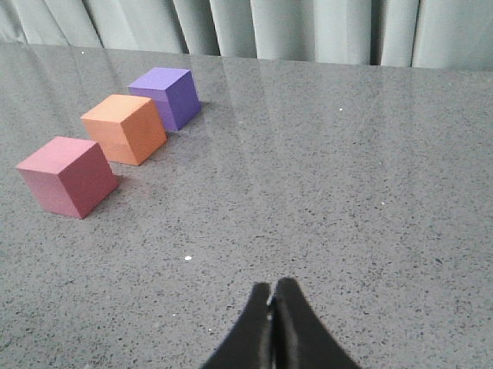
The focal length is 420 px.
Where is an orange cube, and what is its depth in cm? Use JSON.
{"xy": [123, 122], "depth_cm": 48.0}
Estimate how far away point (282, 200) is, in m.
0.427
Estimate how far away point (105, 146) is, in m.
0.514
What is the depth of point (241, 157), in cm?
49.8
